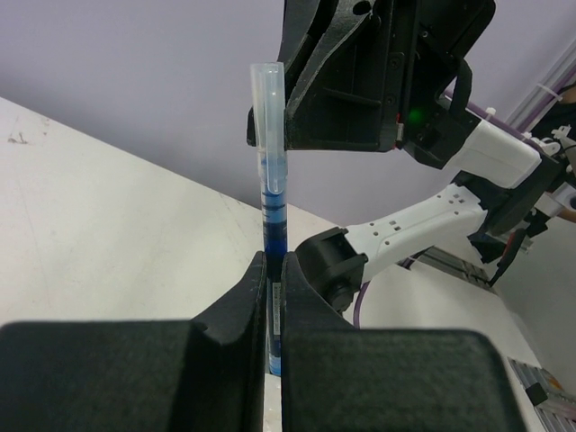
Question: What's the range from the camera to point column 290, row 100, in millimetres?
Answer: I'd say 134 millimetres.

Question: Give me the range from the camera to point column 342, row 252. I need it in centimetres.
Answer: 42.7 centimetres.

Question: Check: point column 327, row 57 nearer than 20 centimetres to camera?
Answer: Yes

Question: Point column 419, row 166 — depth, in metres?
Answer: Depth: 0.702 metres.

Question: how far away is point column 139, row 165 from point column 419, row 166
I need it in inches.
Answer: About 21.1 inches, straight-line.

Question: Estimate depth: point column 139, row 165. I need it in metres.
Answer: 0.632 metres.

